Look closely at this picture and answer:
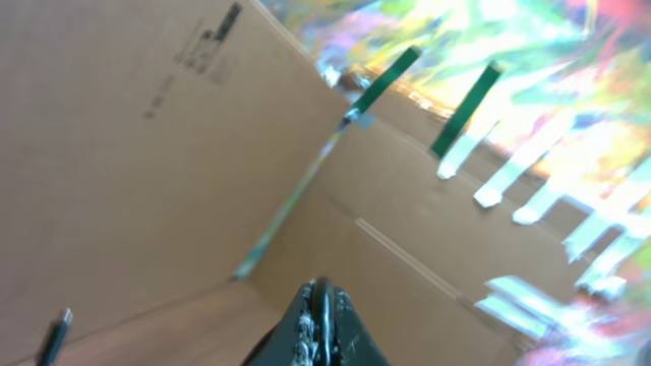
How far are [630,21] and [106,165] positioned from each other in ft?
4.061

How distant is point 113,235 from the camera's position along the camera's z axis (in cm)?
59.2

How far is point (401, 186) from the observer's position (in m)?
1.044

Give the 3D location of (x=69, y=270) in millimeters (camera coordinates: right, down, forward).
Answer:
(-440, 150, 560)

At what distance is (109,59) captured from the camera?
410mm

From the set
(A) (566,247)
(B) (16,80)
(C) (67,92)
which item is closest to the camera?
(B) (16,80)

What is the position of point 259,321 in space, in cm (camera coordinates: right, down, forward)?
(-21.6, 44.8, 107.0)

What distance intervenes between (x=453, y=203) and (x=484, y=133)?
0.224 m

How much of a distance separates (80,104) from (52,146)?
6.7 centimetres

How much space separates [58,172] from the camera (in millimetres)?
446

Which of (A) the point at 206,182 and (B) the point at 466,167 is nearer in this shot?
(A) the point at 206,182

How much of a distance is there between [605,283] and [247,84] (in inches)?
40.19

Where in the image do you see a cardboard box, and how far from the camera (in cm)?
(153,142), 54.1 cm

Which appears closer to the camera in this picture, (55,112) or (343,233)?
(55,112)

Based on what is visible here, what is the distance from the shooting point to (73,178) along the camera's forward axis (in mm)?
468

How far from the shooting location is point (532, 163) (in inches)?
36.16

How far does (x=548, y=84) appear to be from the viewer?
35.77 inches

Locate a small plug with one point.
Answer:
[58,330]

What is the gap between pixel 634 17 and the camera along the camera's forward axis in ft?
2.781
